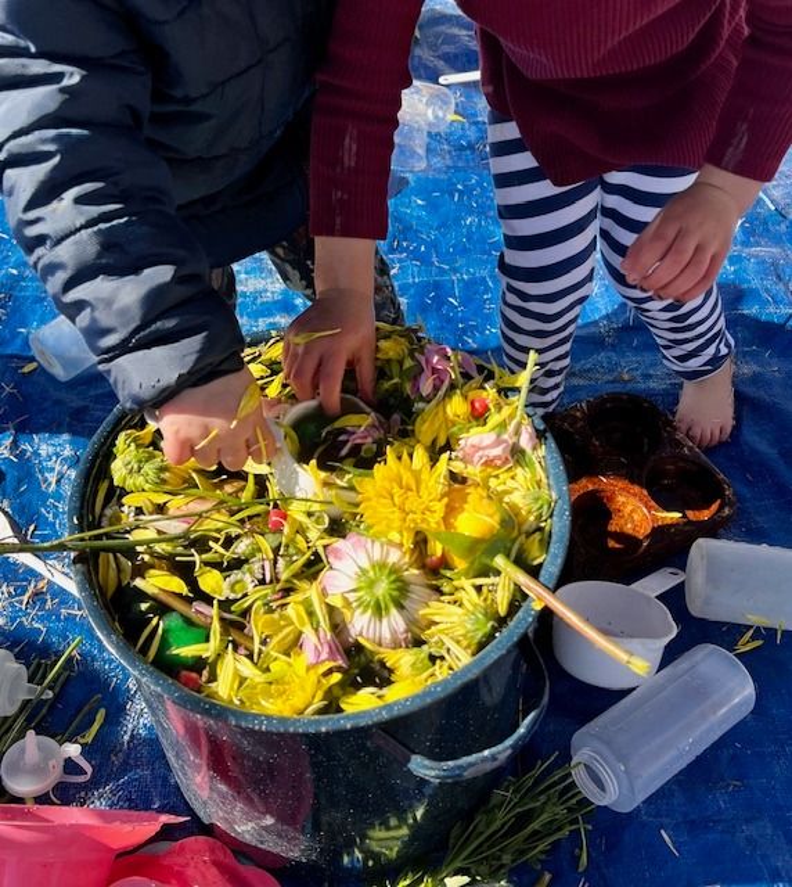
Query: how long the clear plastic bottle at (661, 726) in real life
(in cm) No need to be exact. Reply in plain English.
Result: Judging from the image, the clear plastic bottle at (661, 726) is about 16 centimetres long.
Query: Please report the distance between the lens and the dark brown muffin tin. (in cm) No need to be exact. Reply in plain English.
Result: The camera's distance to the dark brown muffin tin comes out to 118 centimetres.
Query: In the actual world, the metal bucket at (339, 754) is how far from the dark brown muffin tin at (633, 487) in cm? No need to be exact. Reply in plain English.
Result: The straight-line distance between the metal bucket at (339, 754) and the dark brown muffin tin at (633, 487) is 42 centimetres.
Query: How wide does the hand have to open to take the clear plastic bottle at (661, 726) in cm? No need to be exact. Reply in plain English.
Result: To fit around the clear plastic bottle at (661, 726), the fingers should spread 7 centimetres.
